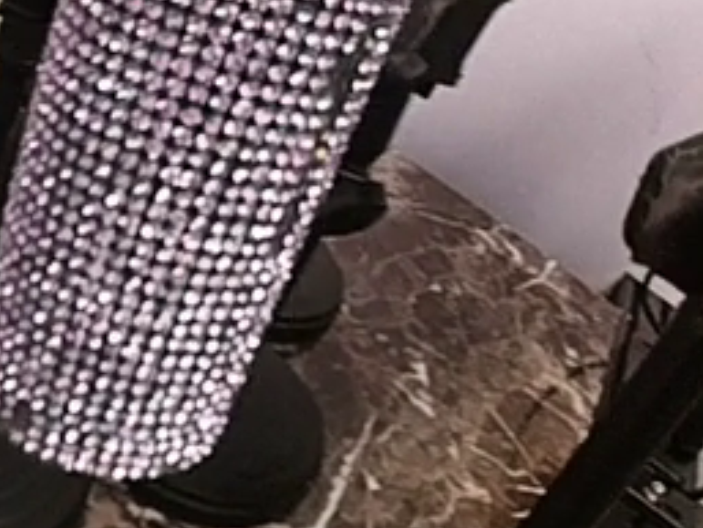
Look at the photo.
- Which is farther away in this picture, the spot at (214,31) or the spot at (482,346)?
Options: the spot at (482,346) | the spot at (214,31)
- the spot at (482,346)
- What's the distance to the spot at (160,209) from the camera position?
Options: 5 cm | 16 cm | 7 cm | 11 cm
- 11 cm
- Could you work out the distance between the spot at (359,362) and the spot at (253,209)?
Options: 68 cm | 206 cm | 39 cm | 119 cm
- 39 cm
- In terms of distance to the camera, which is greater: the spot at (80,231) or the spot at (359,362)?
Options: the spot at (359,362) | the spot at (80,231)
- the spot at (359,362)
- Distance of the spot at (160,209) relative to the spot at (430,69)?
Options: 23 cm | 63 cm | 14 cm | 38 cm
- 23 cm
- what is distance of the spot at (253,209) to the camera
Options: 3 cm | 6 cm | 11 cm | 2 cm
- 11 cm
